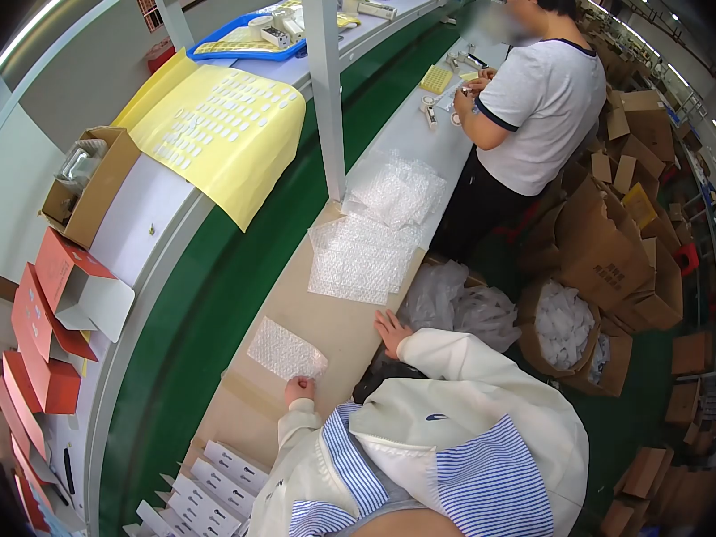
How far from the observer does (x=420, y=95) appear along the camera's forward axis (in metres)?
1.019

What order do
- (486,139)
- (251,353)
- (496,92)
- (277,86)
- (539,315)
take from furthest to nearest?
1. (539,315)
2. (251,353)
3. (486,139)
4. (496,92)
5. (277,86)

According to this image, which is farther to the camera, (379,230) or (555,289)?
(555,289)

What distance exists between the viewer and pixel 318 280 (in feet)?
2.462

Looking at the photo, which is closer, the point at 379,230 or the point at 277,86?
the point at 277,86

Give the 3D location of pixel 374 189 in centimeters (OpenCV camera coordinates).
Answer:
(4.9, -22.9, 77.6)

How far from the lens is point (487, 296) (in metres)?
1.128

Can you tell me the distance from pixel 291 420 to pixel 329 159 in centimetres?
61.5

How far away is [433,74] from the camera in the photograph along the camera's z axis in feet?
3.544

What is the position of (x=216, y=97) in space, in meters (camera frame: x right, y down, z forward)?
(-0.251, -0.302, 0.370)

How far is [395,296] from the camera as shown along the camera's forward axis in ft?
2.429

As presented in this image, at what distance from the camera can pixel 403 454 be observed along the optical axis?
0.720 ft

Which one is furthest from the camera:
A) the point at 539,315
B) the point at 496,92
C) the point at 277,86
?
the point at 539,315

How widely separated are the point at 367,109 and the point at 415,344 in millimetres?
999

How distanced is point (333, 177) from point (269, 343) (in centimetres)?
48.3

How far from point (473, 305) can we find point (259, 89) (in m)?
1.128

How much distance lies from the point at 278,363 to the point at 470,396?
0.550m

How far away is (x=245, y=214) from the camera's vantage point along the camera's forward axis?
1.297 feet

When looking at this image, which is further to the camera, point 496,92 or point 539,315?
point 539,315

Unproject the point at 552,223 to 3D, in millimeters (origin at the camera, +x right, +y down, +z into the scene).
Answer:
(1103, -257, 1262)

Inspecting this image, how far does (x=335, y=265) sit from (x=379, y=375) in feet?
1.147

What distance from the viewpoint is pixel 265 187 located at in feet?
1.367

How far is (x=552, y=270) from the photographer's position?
122.4 centimetres
